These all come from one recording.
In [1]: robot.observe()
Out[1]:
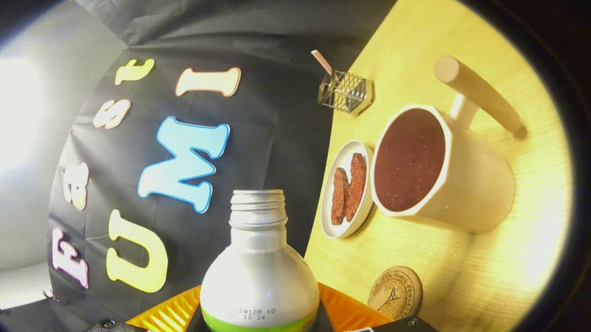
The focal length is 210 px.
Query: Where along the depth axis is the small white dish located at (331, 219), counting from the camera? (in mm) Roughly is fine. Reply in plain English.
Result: 387 mm.
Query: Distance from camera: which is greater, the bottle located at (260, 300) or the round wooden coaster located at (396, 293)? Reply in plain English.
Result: It would be the round wooden coaster.
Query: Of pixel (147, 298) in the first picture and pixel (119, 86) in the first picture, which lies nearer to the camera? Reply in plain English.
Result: Pixel (147, 298) in the first picture sits closer.
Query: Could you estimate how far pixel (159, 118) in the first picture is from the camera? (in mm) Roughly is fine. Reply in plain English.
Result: The depth is 679 mm.
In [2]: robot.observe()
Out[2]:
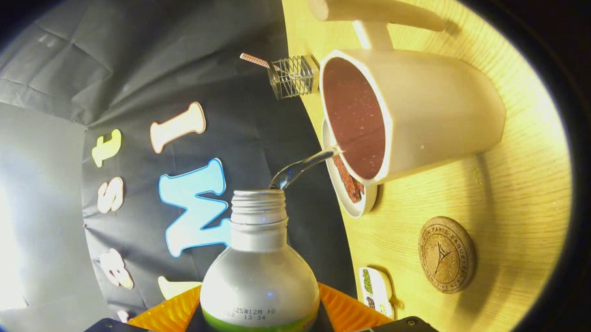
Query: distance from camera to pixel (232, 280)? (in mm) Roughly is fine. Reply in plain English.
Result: 78 mm or so.
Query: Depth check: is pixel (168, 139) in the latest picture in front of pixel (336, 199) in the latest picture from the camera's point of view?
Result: No.
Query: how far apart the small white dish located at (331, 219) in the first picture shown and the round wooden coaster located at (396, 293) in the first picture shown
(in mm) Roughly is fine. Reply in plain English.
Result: Approximately 223 mm.
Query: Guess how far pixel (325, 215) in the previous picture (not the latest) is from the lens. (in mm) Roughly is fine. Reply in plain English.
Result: I'd estimate 406 mm.
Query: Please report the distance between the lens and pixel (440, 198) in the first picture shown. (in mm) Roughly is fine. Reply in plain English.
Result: It's roughly 88 mm from the lens.
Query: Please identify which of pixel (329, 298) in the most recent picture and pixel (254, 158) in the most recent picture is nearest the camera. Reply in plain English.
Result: That's pixel (329, 298) in the most recent picture.
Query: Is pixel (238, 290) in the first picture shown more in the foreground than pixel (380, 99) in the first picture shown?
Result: Yes.
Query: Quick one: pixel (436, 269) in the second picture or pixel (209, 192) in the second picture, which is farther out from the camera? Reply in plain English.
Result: Pixel (209, 192) in the second picture lies farther out.
